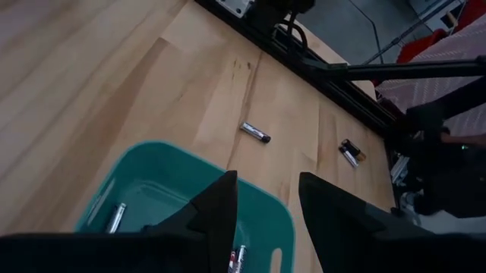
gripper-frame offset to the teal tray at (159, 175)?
left 0.087 m, then down 0.051 m, then forward 0.099 m
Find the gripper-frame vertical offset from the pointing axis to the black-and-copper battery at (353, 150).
down 0.107 m
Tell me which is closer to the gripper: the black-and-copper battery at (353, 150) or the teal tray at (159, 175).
the teal tray
